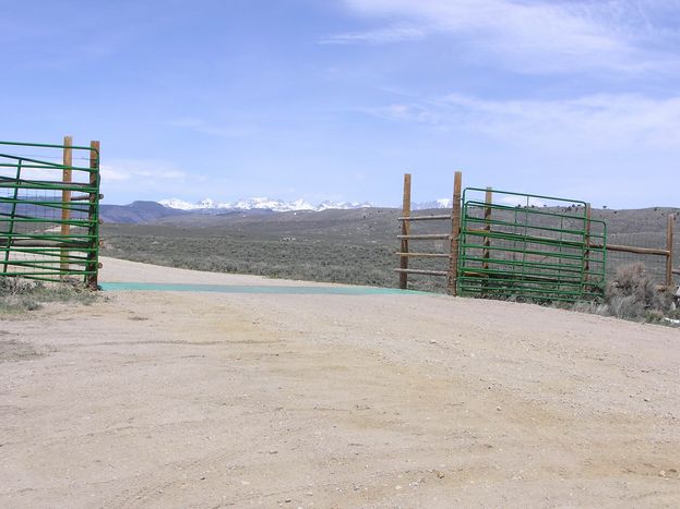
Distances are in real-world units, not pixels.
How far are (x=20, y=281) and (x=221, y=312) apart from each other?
408 centimetres

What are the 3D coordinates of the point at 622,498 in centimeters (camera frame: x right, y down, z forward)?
(189, 164, 512)

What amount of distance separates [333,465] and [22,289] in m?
8.28

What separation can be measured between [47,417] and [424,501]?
2971 mm

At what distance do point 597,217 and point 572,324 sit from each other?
58295mm

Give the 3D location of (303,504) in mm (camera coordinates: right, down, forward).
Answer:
(-223, 1549, 4742)

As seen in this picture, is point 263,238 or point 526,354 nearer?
point 526,354

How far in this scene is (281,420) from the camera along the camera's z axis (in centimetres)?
611

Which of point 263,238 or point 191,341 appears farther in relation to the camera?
point 263,238

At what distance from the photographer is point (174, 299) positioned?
12.0m

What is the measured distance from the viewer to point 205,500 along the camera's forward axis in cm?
471

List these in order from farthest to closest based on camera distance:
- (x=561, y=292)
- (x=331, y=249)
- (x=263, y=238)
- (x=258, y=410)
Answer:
(x=263, y=238) → (x=331, y=249) → (x=561, y=292) → (x=258, y=410)

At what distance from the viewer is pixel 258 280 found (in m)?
18.2

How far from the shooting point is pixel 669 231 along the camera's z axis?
2097 centimetres

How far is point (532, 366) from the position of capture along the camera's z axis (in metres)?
8.49

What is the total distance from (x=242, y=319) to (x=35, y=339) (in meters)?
2.78

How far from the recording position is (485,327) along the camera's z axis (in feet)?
35.6

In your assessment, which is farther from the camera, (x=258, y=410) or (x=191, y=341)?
(x=191, y=341)

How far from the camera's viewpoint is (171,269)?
77.4 ft

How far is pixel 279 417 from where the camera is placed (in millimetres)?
6152

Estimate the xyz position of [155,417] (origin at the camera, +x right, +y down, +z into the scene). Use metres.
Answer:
(-1.44, 1.28, 5.99)

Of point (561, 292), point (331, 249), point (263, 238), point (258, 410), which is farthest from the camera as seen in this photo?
point (263, 238)

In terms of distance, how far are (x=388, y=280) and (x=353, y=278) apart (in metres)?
1.27
